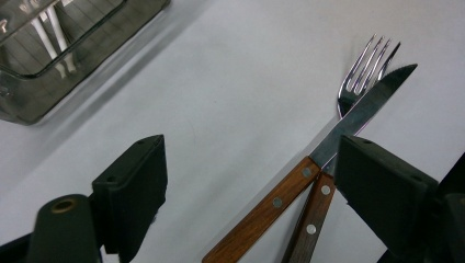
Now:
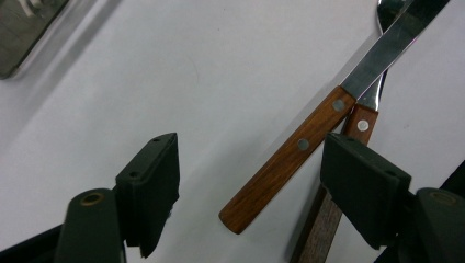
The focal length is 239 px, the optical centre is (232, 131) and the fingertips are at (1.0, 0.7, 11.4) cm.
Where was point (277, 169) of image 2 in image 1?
[255, 222]
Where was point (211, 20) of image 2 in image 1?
[210, 94]
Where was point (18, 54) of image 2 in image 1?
[45, 106]
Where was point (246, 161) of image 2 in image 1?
[228, 213]
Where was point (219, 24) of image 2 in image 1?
[216, 98]
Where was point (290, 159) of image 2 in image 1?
[266, 214]
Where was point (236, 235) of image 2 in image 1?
out of view
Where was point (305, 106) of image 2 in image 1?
[280, 170]
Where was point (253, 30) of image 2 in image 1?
[243, 105]
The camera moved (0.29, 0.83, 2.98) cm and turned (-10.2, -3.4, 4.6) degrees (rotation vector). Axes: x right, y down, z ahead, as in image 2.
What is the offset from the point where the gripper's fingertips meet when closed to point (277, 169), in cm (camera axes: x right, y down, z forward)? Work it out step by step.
In image 1: (255, 222)
Lens distortion: small
With the camera's turn undone = (255, 222) rotated by (10.2, 3.4, -4.6) degrees = (273, 174)
Disparity in y = 174 − 169 = 5 px, too small to triangulate
Estimated depth ≈ 13.1 cm
Right of the camera = (x − centre x) × depth / focal length = (277 − 232) × 13.1 / 239 = 2.5 cm
Down from the camera = (y − centre y) × depth / focal length = (169 − 131) × 13.1 / 239 = 2.1 cm
From the fingertips = (right, down, depth) − fingertips = (2.5, 2.1, 13.1) − (1.0, 0.7, 11.4) = (1.5, 1.4, 1.7) cm
Between the fingers? maybe
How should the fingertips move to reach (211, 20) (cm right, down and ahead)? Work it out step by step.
In image 1: (210, 94)
Lens distortion: small
With the camera's turn undone = (210, 94) rotated by (10.2, 3.4, -4.6) degrees = (219, 50)
Disparity in y = 50 − 20 = 30 px
Pixels from centre = 50 − 131 = -81 px
Depth = (focal length × move down − pixels from centre × move ahead) / disparity = (239 × 0.83 − (-81) × 2.98) / 30 = (198.37 − (-241.38)) / 30 = 439.75 / 30 = 14.7 cm
Right of the camera = (x − centre x) × depth / focal length = (211 − 232) × 14.7 / 239 = -1.3 cm
Down from the camera = (y − centre y) × depth / focal length = (20 − 131) × 14.7 / 239 = -6.8 cm
From the fingertips = (right, down, depth) − fingertips = (-1.3, -6.8, 14.7) − (1.0, 0.7, 11.4) = (-2.3, -7.5, 3.3) cm
Between the fingers? no
